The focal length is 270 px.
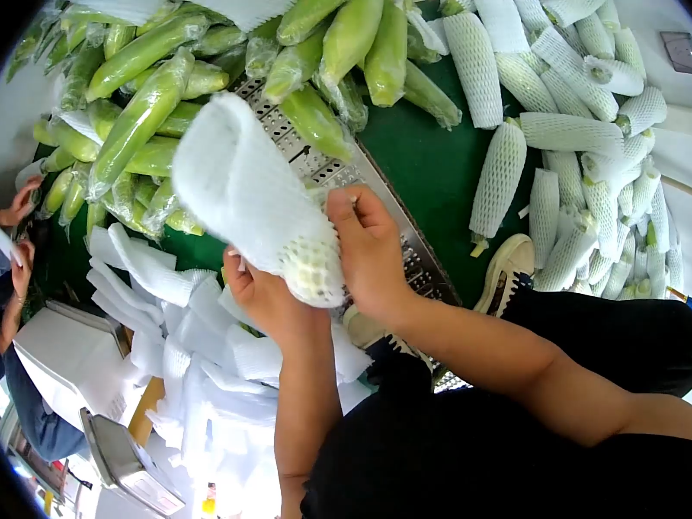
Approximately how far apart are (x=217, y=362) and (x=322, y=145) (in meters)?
0.44

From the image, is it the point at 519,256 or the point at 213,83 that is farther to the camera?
the point at 519,256

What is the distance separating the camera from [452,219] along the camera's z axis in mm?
466

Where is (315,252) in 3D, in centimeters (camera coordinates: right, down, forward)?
(-2.4, -0.6, 20.7)

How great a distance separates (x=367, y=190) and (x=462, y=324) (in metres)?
0.16

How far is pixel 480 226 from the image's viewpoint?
16.67 inches

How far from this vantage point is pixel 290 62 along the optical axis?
236 mm

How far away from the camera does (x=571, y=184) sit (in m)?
0.37

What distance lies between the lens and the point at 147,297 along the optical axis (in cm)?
44.5

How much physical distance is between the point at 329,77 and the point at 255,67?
91mm

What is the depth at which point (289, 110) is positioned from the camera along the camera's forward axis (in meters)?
0.33

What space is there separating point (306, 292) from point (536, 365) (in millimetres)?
259

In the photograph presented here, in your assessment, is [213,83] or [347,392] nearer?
[213,83]

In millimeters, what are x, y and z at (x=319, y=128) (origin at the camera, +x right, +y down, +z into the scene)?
(-39, -180, 333)

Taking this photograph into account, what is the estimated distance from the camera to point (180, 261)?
448 mm

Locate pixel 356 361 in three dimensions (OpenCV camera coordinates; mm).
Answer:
(17, 184, 459)

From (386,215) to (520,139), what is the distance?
326mm

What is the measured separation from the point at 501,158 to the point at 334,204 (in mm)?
325

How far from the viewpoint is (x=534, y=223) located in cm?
44.2

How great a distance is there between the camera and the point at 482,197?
0.41 metres
